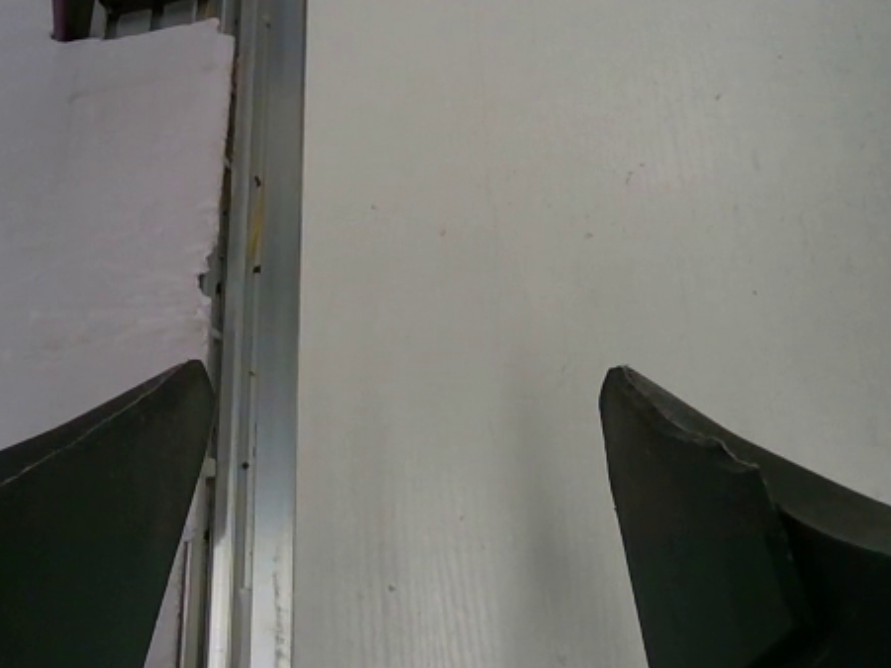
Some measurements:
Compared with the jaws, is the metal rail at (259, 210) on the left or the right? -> left
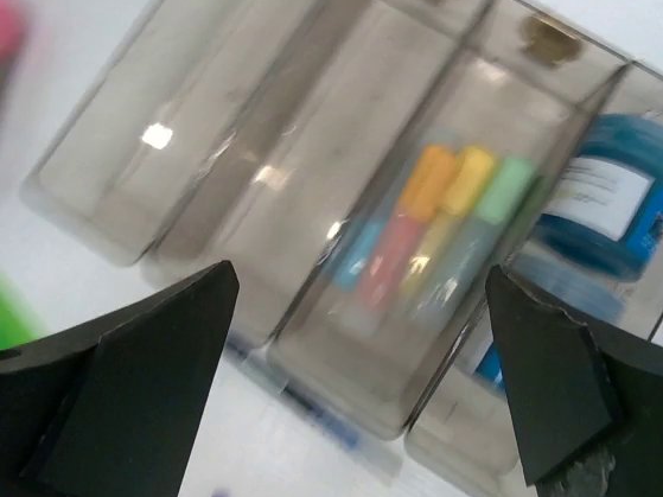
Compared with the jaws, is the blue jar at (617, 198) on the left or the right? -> right
